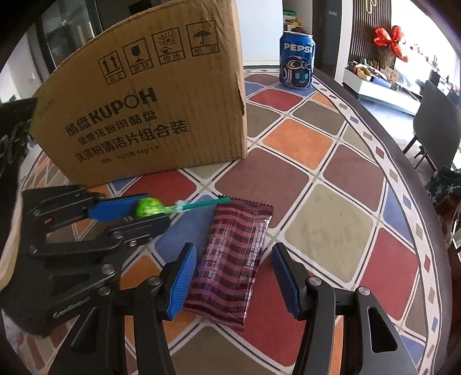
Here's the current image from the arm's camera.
Out of the cardboard box at pixel <151, 95> and the blue Pepsi can at pixel <298, 69>, which one is the farther away?
The blue Pepsi can.
What is the true 3D distance from the maroon snack bar at pixel <221, 285> to the blue Pepsi can at pixel <298, 69>? Roughly is fine.
13 inches.
The maroon snack bar at pixel <221, 285> less wide than 3.6 inches?
Yes.
Depth reading at the maroon snack bar at pixel <221, 285>? Roughly is fine.
4 inches.
